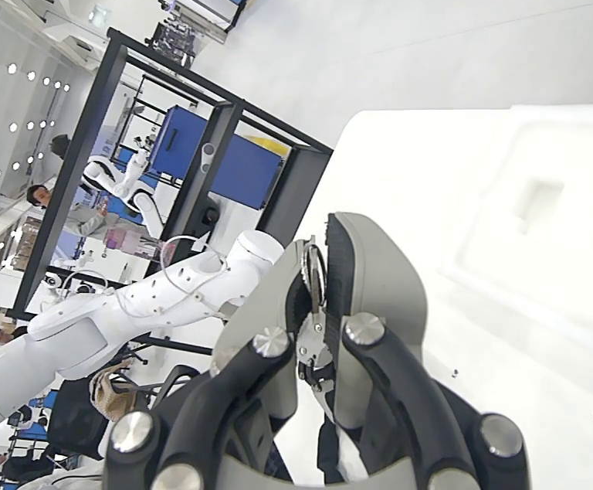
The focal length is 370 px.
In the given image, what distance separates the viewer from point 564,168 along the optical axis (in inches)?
12.70

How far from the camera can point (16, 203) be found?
5470 millimetres

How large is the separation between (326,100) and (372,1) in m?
0.649

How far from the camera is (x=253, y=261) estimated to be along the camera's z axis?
1.751 feet

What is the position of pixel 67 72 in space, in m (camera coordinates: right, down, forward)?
(-3.364, -2.530, 5.497)

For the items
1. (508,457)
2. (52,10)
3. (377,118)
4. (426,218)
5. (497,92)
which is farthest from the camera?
(52,10)

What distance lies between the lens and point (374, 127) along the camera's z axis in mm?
664

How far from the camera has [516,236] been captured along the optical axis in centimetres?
34.6

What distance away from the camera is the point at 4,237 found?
526.2 cm

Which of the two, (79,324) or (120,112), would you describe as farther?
(120,112)

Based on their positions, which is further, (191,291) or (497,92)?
(497,92)

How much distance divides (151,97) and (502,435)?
176.63 inches

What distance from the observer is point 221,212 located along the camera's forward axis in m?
3.813

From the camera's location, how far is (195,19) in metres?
4.760

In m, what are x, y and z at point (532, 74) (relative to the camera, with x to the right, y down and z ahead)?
(0.720, -0.527, 1.036)

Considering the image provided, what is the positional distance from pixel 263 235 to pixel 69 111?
246.77 inches

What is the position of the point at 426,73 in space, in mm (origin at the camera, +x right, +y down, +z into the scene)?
(539, -727, 1478)

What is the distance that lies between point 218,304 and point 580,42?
1196 millimetres

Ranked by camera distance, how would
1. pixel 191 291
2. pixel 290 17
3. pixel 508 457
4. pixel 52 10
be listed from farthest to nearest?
pixel 52 10 > pixel 290 17 > pixel 191 291 > pixel 508 457

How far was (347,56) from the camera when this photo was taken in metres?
2.154

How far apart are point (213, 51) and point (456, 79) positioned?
4658mm

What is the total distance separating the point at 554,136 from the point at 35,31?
673.4 centimetres

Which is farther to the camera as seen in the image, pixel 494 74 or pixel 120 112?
pixel 120 112
